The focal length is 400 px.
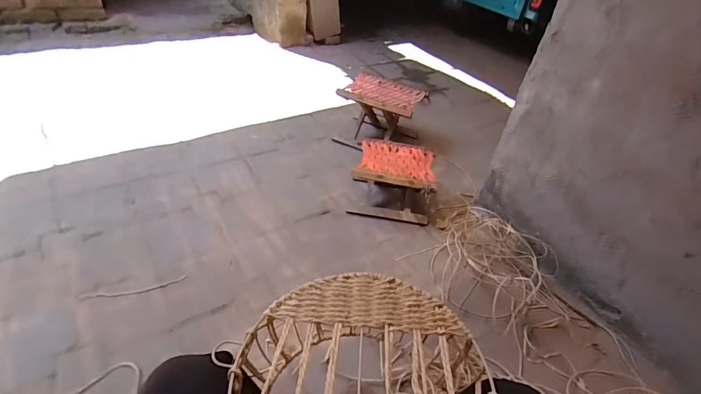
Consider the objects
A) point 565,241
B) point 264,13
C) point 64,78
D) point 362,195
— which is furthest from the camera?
point 264,13

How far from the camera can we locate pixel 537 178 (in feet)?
4.127

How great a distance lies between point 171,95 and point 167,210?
3.156 feet

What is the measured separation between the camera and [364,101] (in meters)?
1.614

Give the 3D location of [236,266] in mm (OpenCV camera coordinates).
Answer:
(-328, 199, 1144)

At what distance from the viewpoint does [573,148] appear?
1.137 m

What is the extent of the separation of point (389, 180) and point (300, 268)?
0.401 m

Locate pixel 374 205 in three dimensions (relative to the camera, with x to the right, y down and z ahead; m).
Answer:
(0.090, 0.032, 1.454)

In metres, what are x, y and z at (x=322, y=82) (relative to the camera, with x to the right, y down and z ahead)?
(-0.158, -0.653, 2.258)

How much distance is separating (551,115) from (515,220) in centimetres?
38.5

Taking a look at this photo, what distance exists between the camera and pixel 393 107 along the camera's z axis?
1574mm

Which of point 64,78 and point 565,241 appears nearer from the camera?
point 565,241

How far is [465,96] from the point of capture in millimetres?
2362

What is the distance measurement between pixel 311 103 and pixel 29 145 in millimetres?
1170

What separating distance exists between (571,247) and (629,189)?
10.20 inches

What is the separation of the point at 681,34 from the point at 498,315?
80.0 centimetres

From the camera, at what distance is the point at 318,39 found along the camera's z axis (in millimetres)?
2685

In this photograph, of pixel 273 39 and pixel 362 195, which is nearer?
pixel 362 195

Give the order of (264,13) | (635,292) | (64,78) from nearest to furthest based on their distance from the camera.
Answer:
(635,292) < (64,78) < (264,13)

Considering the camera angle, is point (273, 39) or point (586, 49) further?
point (273, 39)

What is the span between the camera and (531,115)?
1193mm

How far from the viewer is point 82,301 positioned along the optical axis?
982 millimetres

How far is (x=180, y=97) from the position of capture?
2.006 meters
